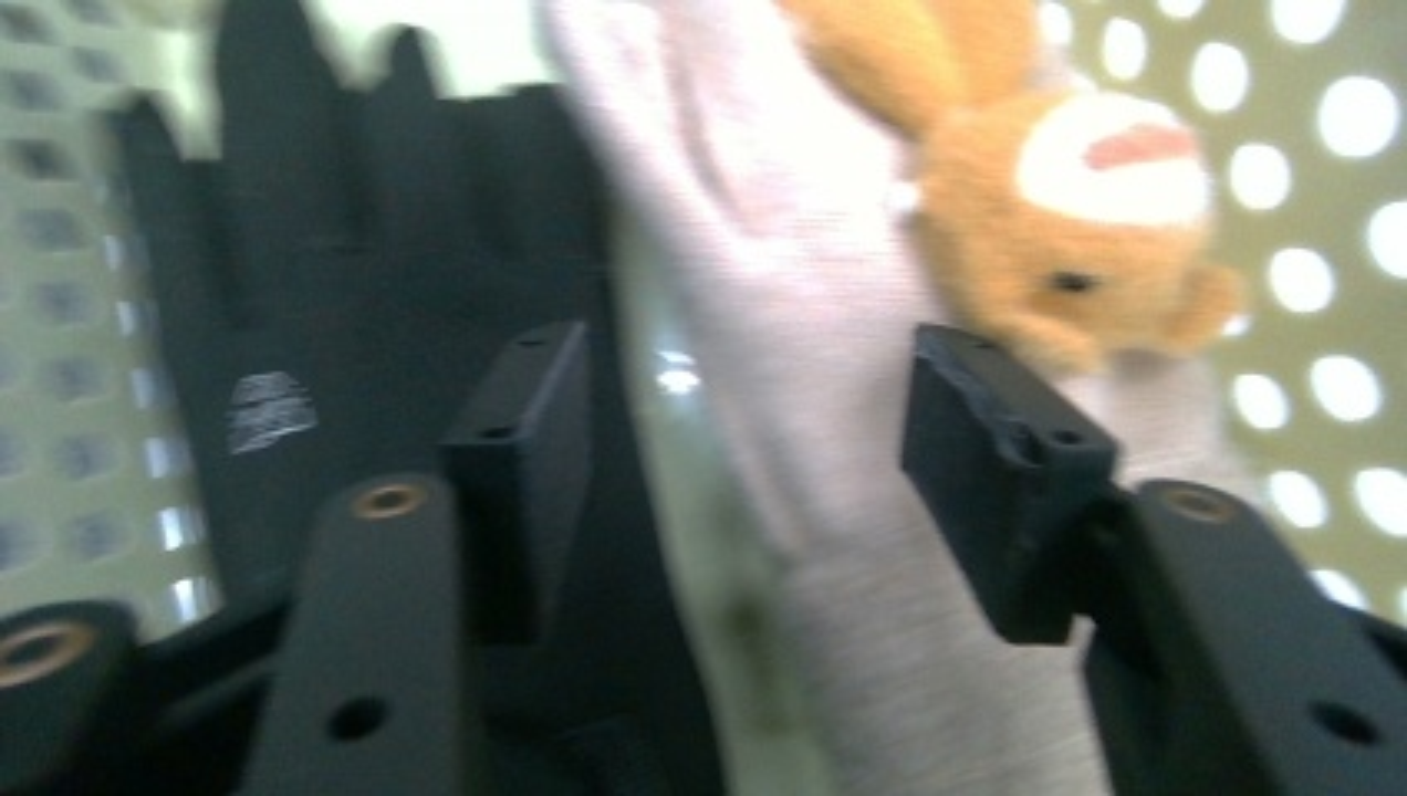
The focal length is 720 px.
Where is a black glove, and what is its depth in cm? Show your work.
Location: (379, 240)
Opposite edges: (159, 320), (600, 210)
Size in pixels = sqrt((600 - 159)^2 + (320 - 210)^2) = 455 px
True size: about 9.4 cm
Depth = focal length * true size / size in pixels = 720 * 9.4 / 455 = 14.9 cm
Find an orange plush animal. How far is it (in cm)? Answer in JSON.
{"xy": [1063, 174], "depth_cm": 11.4}
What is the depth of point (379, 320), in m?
0.142
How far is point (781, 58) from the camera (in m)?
0.137
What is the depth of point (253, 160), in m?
0.152
